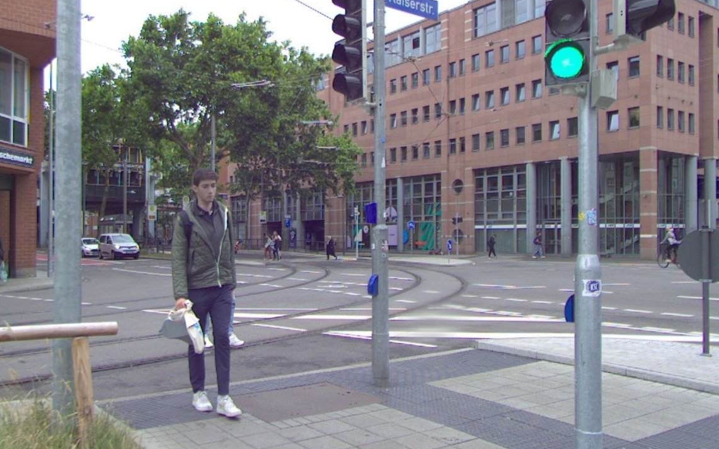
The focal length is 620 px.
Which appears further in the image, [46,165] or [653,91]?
[653,91]

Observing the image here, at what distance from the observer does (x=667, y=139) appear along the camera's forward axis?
44.1m

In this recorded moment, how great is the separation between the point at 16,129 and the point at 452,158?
3966cm

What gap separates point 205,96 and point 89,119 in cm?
1911

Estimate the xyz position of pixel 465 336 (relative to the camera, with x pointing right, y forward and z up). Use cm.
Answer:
(134, 827, -139)

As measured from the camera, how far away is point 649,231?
42.5 m

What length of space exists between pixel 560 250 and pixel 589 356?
40.9 m

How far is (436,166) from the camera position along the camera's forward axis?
5549 cm

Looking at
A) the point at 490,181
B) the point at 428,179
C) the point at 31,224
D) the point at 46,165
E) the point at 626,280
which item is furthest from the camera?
the point at 428,179

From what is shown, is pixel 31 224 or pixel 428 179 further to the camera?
pixel 428 179

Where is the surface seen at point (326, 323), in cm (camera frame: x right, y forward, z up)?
(-56, 1016, -155)

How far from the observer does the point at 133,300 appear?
13148mm

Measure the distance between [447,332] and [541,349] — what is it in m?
2.02

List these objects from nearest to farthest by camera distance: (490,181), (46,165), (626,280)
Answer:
1. (46,165)
2. (626,280)
3. (490,181)

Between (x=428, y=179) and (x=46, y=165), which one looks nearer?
(x=46, y=165)

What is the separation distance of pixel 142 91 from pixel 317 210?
1228 inches

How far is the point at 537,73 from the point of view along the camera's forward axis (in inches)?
165

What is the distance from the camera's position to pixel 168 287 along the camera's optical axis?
470 centimetres

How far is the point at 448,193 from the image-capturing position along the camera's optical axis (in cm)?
5465

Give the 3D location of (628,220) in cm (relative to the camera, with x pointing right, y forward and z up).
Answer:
(1848, 4645, 29)

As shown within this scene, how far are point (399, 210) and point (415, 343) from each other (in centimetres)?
5089

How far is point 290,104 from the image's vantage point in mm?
52221

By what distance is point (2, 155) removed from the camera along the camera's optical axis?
1870 centimetres
